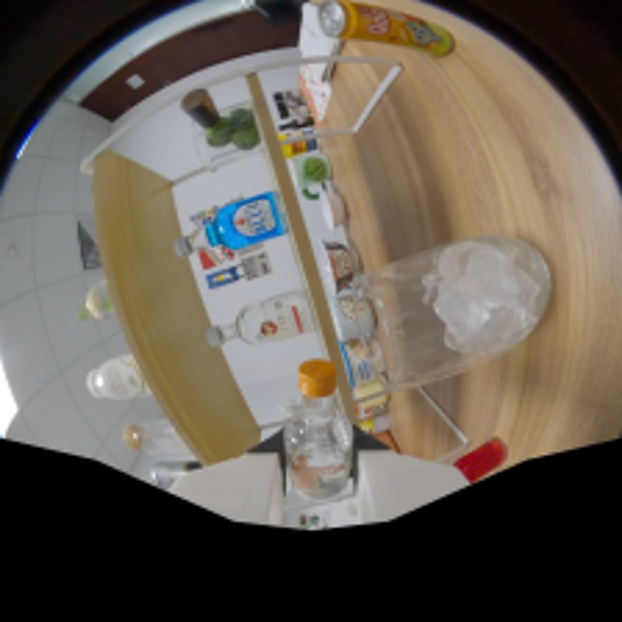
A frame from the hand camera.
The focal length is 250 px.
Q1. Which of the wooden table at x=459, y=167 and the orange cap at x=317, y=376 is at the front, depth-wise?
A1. orange cap

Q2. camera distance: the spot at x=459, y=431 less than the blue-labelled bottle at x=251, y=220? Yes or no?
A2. no

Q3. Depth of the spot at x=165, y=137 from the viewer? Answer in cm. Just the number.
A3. 152.7

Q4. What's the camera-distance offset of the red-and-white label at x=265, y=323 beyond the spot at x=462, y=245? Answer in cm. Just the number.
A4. 8.8

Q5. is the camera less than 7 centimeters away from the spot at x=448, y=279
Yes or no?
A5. no

